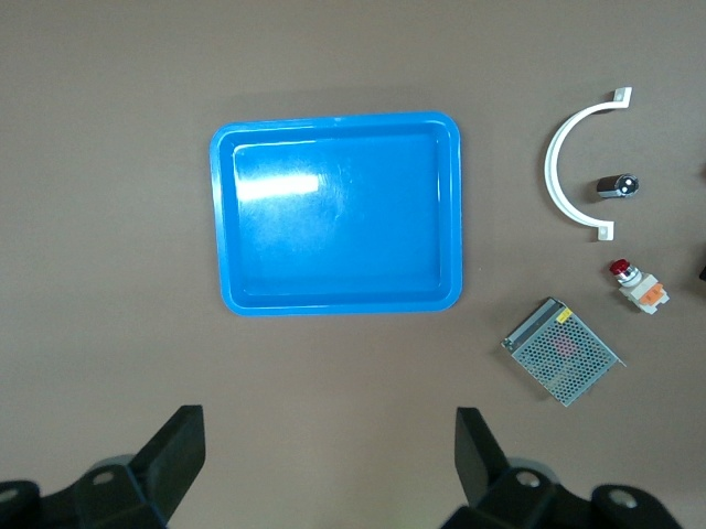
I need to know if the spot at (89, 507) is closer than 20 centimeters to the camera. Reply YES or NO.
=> YES
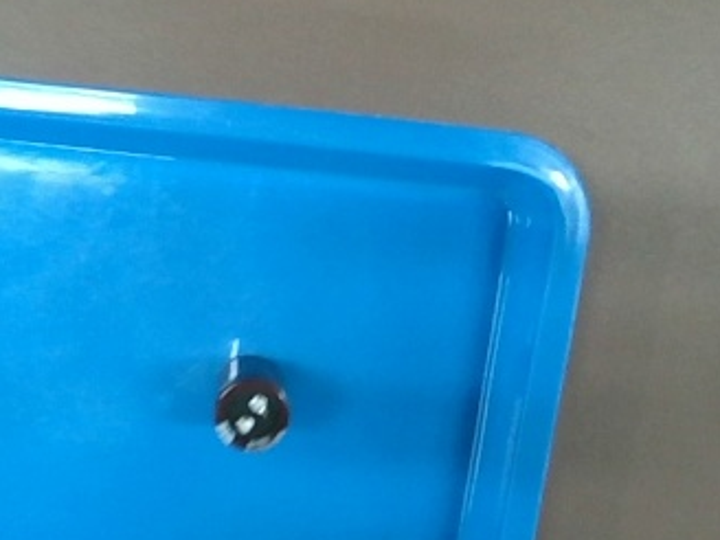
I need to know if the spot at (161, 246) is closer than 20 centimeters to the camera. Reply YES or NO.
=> NO
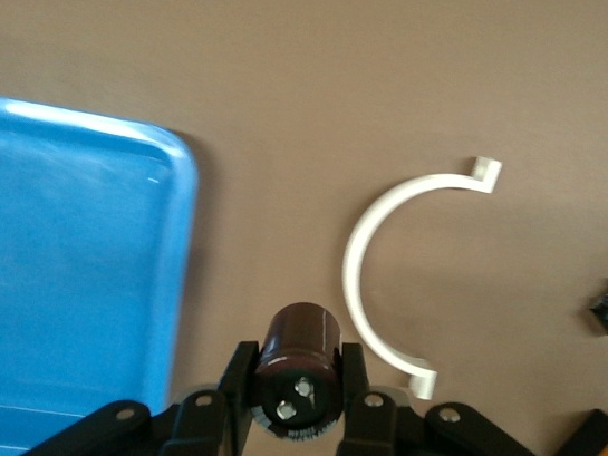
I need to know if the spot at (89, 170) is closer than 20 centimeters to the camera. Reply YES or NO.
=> NO
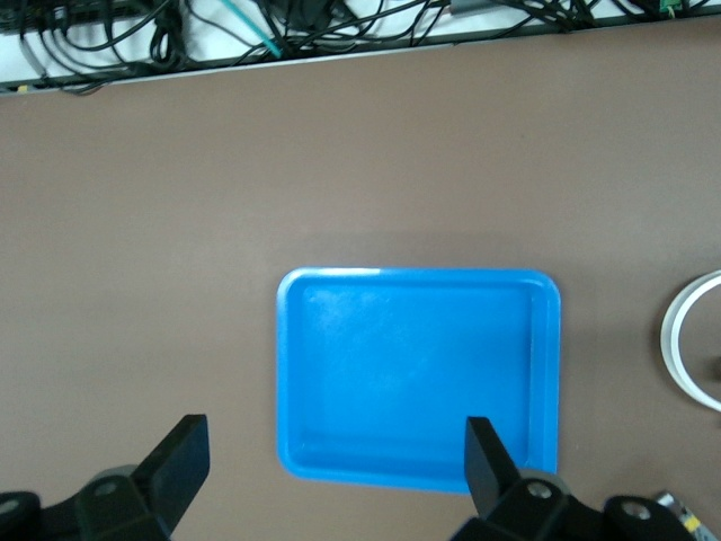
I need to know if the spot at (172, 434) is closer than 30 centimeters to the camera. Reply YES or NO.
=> YES
